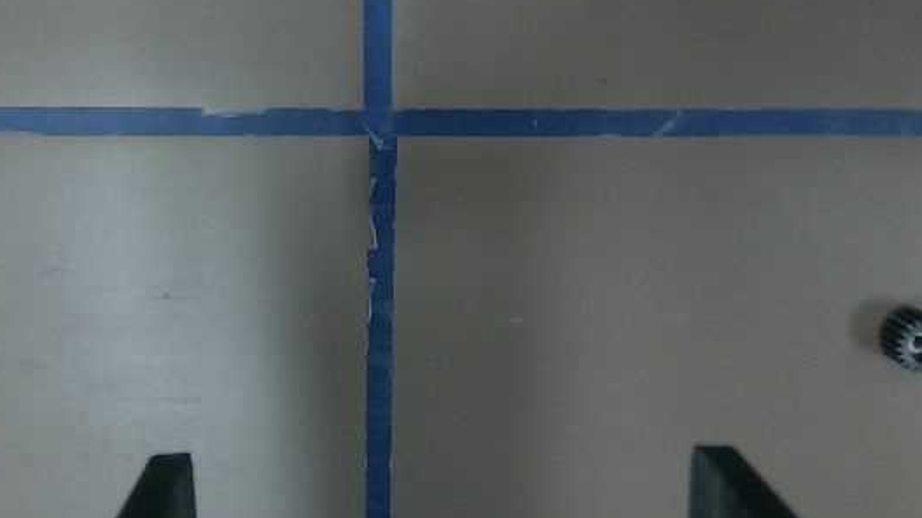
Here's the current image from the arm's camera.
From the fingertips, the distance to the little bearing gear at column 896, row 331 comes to 22.6 cm.
